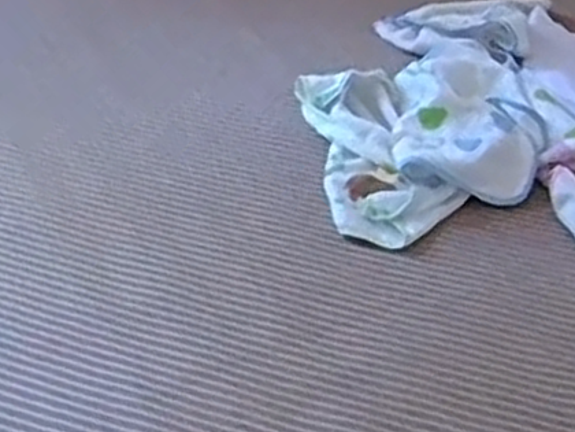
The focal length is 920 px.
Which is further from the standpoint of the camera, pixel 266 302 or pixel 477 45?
pixel 477 45

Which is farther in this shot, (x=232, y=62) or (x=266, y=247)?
(x=232, y=62)

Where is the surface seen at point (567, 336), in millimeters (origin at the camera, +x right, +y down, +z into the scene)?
(261, 113, 838)

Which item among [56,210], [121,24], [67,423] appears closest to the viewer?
[67,423]

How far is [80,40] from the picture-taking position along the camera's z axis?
122.7 cm

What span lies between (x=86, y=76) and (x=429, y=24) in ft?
1.438

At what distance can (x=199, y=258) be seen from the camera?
3.056 feet

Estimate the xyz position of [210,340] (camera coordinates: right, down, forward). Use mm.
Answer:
(-68, 112, 844)

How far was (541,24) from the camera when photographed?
118.5cm

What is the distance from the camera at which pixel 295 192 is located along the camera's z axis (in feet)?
3.255

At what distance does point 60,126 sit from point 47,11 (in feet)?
0.768

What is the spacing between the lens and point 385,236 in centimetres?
91.3

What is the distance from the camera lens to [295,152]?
1041 mm

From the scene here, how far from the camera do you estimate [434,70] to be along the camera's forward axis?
1.051 metres

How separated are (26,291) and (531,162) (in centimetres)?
53.4

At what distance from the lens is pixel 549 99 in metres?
1.063

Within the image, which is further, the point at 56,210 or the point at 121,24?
the point at 121,24

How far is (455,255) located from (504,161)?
0.444ft

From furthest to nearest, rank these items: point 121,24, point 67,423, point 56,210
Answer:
point 121,24 > point 56,210 > point 67,423

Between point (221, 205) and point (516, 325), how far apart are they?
1.114 ft

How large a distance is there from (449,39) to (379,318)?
18.31 inches

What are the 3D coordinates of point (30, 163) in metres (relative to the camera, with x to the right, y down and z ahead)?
(-0.280, -0.058, 1.061)

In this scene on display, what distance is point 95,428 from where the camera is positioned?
778 mm
